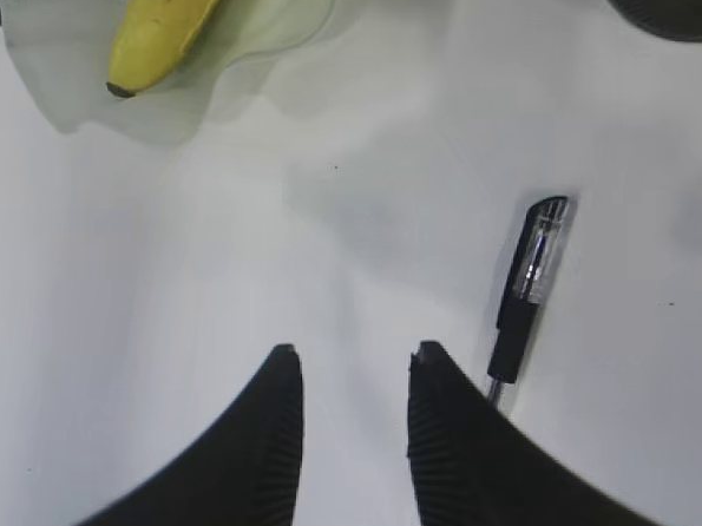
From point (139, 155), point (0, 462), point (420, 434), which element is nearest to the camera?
point (420, 434)

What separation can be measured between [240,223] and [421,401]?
197mm

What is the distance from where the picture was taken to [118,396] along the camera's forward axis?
0.315m

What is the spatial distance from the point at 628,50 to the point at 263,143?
6.26 inches

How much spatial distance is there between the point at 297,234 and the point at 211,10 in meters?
0.112

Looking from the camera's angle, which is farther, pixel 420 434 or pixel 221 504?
pixel 420 434

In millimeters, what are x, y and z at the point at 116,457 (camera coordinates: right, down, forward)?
(-124, 102, 314)

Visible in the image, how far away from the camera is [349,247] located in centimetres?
25.0

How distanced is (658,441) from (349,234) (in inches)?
5.35

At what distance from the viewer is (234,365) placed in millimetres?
277

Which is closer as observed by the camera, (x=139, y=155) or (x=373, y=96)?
(x=373, y=96)

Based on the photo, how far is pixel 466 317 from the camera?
0.223 meters

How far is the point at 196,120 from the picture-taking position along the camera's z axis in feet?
0.762

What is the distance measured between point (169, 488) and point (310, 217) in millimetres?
195

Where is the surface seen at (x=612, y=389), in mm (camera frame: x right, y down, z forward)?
(88, 43, 198)

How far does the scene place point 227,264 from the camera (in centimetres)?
28.3

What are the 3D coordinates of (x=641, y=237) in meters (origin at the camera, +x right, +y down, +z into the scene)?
(0.098, -0.009, 0.196)

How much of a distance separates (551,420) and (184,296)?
0.597 feet

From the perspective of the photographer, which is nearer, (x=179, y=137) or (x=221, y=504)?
(x=221, y=504)

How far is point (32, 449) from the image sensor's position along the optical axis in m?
0.351

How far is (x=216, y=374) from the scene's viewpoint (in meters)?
0.282

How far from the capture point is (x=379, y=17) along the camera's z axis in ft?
0.821

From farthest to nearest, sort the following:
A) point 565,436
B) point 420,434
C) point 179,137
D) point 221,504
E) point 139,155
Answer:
point 139,155
point 179,137
point 565,436
point 420,434
point 221,504
